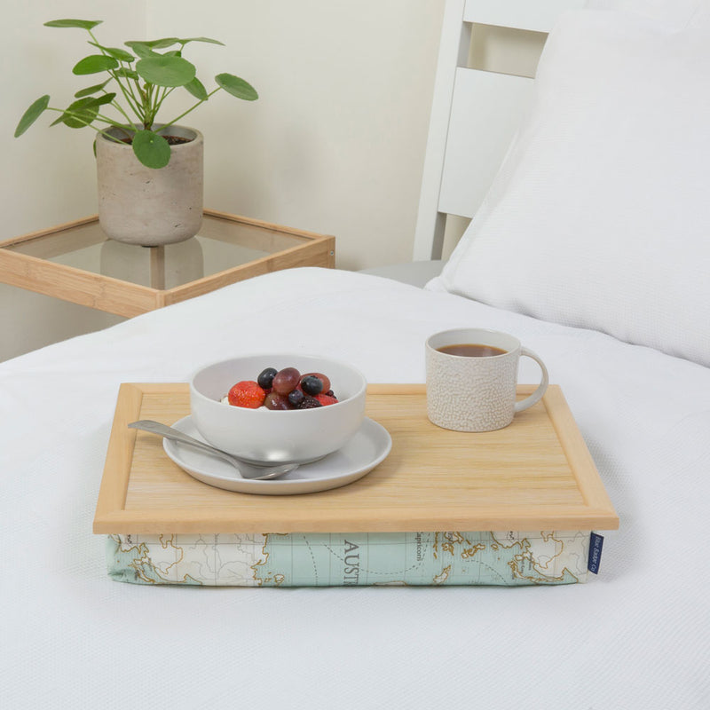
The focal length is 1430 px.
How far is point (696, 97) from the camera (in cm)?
182.1
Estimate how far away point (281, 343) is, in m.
1.700
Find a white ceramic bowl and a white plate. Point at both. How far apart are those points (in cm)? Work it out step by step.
White ceramic bowl: at (277, 424), depth ≈ 123.7 cm
White plate: at (294, 480), depth ≈ 122.3 cm
Offset across the image ≈ 5.0 cm
Depth offset = 123.7 − 122.3 = 1.4 cm
Total distance = √(offset across the image² + depth offset²) = √(5.0² + 1.4²) = 5.2 cm
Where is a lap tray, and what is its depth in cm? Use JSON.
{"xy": [364, 508], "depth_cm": 121.6}
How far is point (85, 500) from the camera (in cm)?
131.9
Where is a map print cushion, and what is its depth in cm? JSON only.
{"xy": [351, 559], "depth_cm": 120.6}
